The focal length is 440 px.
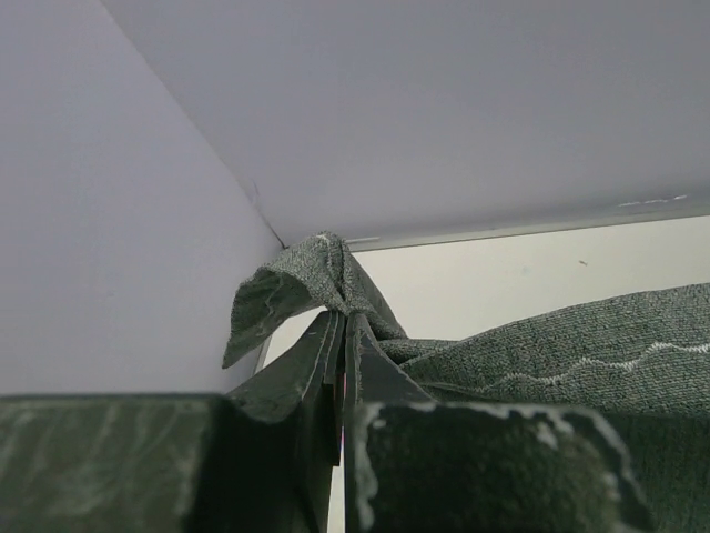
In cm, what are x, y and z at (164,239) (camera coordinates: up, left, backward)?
(4.7, 29.0, -64.3)

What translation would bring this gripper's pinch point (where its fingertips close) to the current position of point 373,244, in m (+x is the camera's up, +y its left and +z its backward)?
(0.067, -0.031, -0.702)

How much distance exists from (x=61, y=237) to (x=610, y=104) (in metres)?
0.714

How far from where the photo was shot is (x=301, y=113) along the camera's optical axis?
2.203ft

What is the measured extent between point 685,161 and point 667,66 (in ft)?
0.540

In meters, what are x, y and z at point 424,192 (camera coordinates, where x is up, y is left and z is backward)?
(0.136, -0.112, -0.756)

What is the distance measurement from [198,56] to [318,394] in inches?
26.53

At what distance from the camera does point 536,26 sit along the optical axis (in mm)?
518

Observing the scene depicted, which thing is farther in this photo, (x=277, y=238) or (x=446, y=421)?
(x=277, y=238)

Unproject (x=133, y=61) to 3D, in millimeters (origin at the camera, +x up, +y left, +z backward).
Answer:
(297, 322, -611)

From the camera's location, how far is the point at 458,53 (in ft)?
1.833

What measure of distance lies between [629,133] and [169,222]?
26.77 inches

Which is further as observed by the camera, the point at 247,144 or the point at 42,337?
the point at 247,144

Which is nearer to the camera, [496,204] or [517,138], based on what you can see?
[517,138]

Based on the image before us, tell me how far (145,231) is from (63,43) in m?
0.244

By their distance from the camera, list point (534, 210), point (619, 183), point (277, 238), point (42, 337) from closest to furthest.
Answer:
point (42, 337), point (619, 183), point (534, 210), point (277, 238)

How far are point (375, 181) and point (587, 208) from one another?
357 mm

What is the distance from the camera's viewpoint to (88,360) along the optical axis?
52.0 cm

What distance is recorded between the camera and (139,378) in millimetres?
584

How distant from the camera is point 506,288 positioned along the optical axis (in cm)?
68.6

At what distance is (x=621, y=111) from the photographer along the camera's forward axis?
22.94 inches

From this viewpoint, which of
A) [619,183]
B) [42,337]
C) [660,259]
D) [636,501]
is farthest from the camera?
[619,183]

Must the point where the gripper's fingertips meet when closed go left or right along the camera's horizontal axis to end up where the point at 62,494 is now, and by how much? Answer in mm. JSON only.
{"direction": "left", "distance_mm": 16}

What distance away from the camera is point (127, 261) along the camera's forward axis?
0.580 meters

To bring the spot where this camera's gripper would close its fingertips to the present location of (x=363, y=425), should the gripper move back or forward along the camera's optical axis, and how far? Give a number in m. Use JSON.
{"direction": "back", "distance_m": 0.117}

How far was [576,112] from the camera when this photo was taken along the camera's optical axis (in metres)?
0.595

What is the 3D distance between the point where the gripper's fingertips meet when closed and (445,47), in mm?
519
